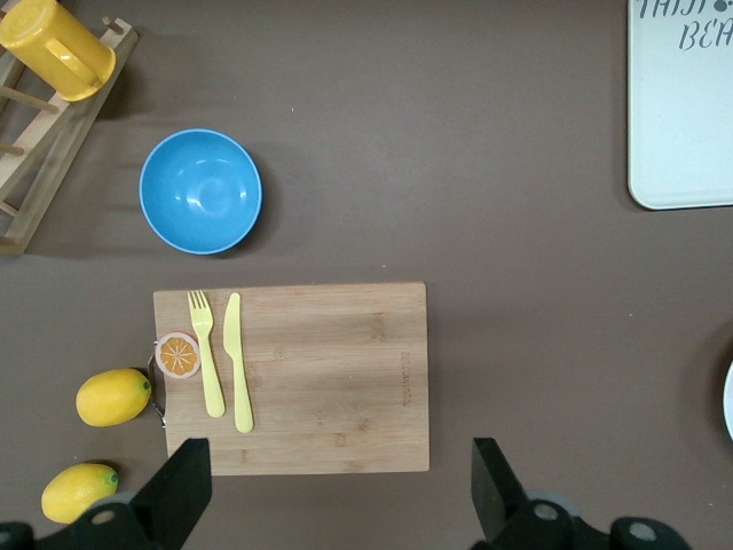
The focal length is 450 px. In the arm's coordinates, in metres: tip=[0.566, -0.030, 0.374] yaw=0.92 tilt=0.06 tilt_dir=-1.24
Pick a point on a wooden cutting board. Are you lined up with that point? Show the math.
Wooden cutting board: at (337, 352)
Going straight down, the gripper lands at: (372, 289)
Gap right in the picture ≈ -0.044 m
Gap up in the picture ≈ -0.076 m
Picture right, in the arm's axes = (cos(yaw), sin(yaw)) = (cos(0.92), sin(0.92)) = (0.606, 0.796)
Picture up, in the arm's axes = (-sin(yaw), cos(yaw)) = (-0.796, 0.606)
Move = gap right × picture right + gap up × picture up = -0.044 × (0.606, 0.796) + (-0.076) × (-0.796, 0.606) = (0.034, -0.081) m
New position = tip + move = (0.566, -0.030) + (0.034, -0.081) = (0.600, -0.111) m
Distance to move = √(0.034² + (-0.081)²) = 0.088 m
Lined up (within 0.02 m)? 0.088 ≥ 0.02, so no
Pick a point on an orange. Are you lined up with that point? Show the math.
Orange: at (176, 350)
Going straight down, the gripper lands at: (372, 289)
Gap right in the picture ≈ -0.238 m
Gap up in the picture ≈ -0.070 m
Picture right, in the arm's axes = (cos(yaw), sin(yaw)) = (cos(0.92), sin(0.92)) = (0.606, 0.796)
Picture up, in the arm's axes = (-sin(yaw), cos(yaw)) = (-0.796, 0.606)
Move = gap right × picture right + gap up × picture up = -0.238 × (0.606, 0.796) + (-0.070) × (-0.796, 0.606) = (-0.089, -0.232) m
New position = tip + move = (0.566, -0.030) + (-0.089, -0.232) = (0.477, -0.262) m
Distance to move = √((-0.089)² + (-0.232)²) = 0.248 m
Lined up (within 0.02 m)? 0.248 ≥ 0.02, so no
